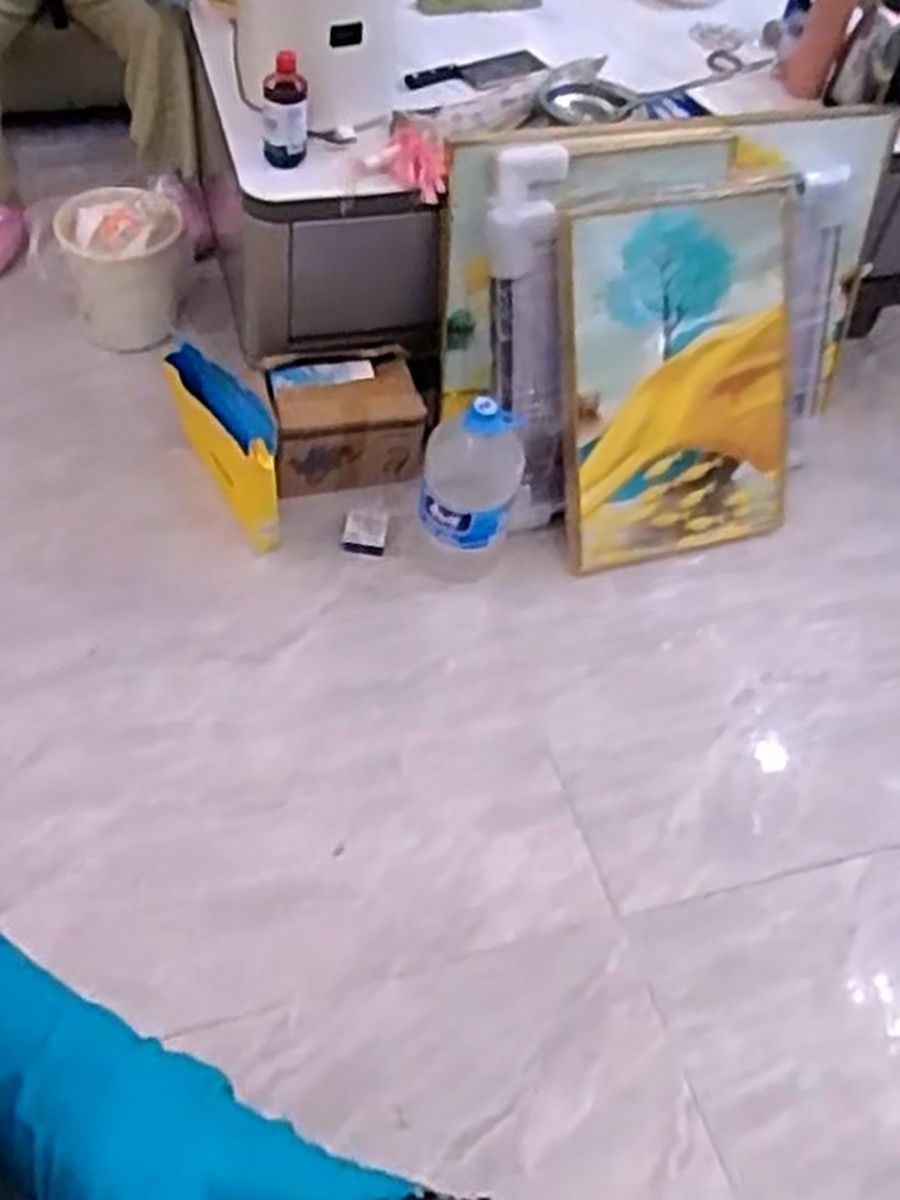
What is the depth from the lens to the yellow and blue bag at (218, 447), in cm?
179.0
